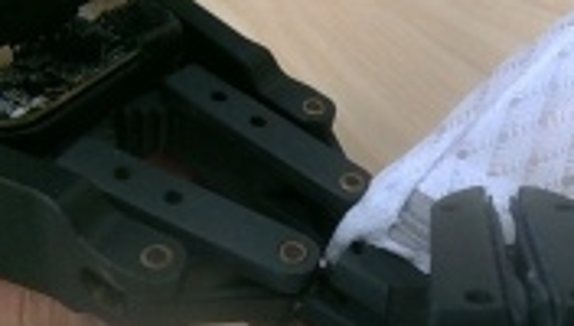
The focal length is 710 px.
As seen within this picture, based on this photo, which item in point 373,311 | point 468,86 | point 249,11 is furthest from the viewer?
point 249,11

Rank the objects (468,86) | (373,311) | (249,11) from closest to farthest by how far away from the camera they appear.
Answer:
(373,311) → (468,86) → (249,11)

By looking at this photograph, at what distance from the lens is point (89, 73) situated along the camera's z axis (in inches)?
4.86

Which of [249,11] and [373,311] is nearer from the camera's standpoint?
[373,311]

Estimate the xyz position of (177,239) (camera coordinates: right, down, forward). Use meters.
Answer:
(-0.015, 0.011, 0.109)

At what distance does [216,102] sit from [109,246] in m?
0.039

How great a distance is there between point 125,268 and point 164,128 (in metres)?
0.040

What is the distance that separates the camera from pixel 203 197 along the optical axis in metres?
0.114

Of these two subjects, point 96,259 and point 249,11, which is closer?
point 96,259

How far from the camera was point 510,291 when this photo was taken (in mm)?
79

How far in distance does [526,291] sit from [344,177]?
0.050 metres

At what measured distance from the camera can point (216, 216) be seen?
0.366 feet

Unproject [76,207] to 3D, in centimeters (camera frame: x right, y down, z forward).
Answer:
(-2.8, 0.6, 10.6)

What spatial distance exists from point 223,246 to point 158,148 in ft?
0.124

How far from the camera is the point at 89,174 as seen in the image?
0.114 meters

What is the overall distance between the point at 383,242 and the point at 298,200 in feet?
0.083

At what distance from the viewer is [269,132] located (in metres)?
0.130

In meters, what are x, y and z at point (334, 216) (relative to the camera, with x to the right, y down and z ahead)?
(0.008, 0.009, 0.123)

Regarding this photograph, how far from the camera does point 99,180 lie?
0.113 metres

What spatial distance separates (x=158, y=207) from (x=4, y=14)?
3.3 cm

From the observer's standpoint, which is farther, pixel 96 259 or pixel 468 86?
pixel 468 86

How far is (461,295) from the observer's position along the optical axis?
7.3 centimetres

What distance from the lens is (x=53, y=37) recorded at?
0.126 metres
